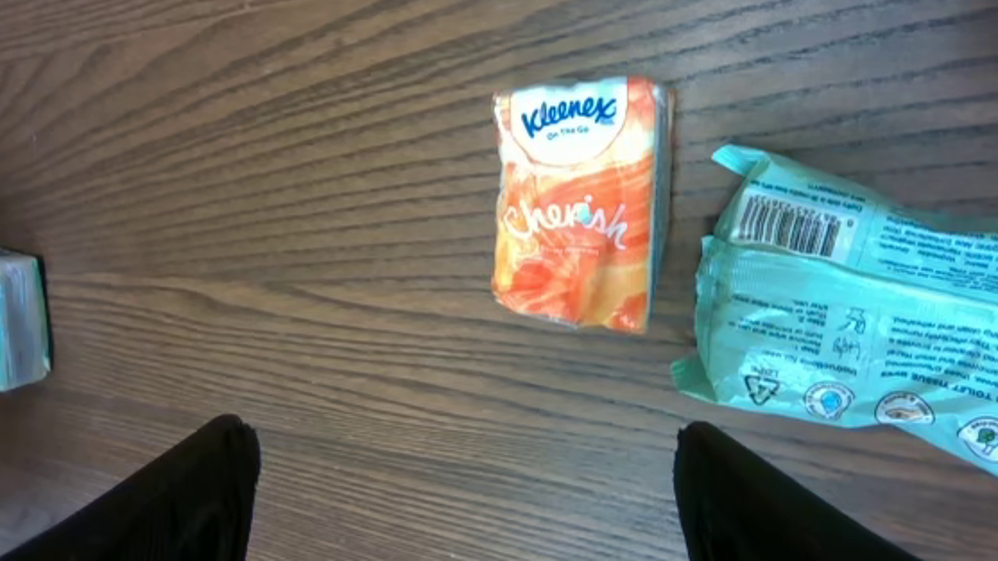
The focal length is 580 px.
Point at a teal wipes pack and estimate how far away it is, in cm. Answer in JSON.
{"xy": [887, 337], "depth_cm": 15.1}
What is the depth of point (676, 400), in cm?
20.0
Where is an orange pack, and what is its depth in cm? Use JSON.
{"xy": [577, 210], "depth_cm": 17.6}
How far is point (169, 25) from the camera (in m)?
0.269
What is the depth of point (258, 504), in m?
0.295
